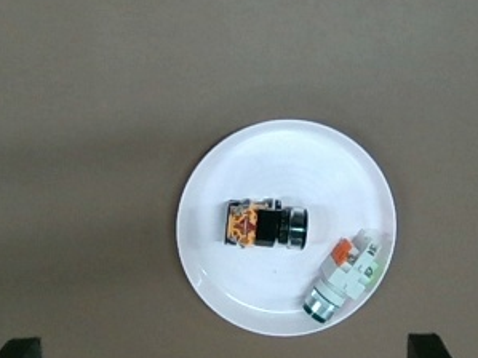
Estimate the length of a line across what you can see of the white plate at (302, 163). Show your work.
Real size ~ 18.5 cm
Opposite edges: (176, 227), (395, 227)
Apparent size = 395 - 176 = 219 px
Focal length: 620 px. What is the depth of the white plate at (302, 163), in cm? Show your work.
Depth = focal length * real size / apparent size = 620 * 18.5 / 219 = 52.4 cm
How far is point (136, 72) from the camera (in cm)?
51.6
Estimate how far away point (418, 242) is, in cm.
54.1
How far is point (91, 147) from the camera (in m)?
0.518
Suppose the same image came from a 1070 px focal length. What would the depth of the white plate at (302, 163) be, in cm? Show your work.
Depth = focal length * real size / apparent size = 1070 * 18.5 / 219 = 90.4 cm
